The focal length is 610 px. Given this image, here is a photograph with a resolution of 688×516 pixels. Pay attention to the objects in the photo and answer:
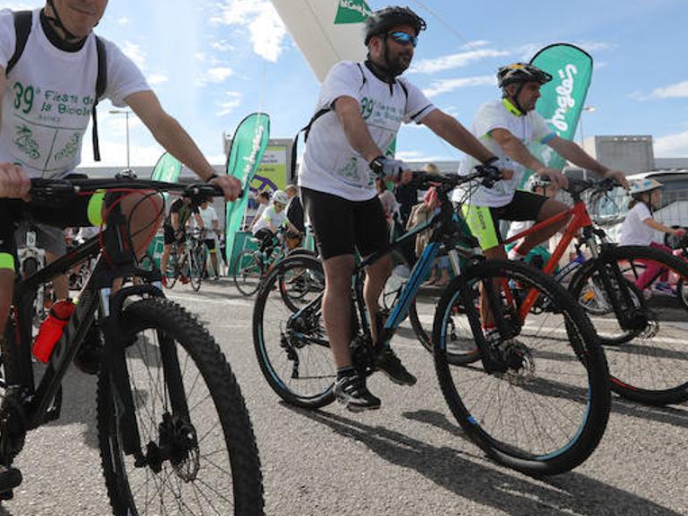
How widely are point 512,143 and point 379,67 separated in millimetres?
1351

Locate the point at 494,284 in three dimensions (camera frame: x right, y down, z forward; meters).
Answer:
(0.68, 0.11, 2.78)

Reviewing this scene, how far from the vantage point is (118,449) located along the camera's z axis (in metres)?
1.93

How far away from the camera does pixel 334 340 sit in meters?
3.32

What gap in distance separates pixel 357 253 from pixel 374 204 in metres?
0.31

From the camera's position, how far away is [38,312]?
7.65 feet

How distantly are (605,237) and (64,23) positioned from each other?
10.3 ft

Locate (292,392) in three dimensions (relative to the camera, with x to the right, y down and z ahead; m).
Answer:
(-0.31, 0.80, 3.81)

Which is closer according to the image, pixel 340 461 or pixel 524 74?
pixel 340 461

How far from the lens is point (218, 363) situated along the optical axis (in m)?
1.60

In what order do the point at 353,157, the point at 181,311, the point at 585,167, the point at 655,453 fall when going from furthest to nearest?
the point at 585,167, the point at 353,157, the point at 655,453, the point at 181,311

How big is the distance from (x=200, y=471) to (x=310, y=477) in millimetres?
962

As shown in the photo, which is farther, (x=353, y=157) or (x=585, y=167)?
(x=585, y=167)

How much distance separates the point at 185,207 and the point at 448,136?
6.50 ft

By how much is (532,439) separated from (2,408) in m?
2.11

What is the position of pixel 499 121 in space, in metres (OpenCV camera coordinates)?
(1.18, -1.04, 4.57)

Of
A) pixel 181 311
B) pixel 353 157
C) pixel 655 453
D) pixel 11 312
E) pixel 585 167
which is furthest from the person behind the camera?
pixel 585 167

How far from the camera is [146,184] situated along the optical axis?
1.95 m

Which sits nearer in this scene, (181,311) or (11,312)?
(181,311)

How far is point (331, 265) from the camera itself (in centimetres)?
340

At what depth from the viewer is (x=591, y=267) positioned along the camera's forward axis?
3695 mm

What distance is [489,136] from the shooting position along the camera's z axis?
4583 mm

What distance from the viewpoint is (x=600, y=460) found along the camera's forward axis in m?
2.70
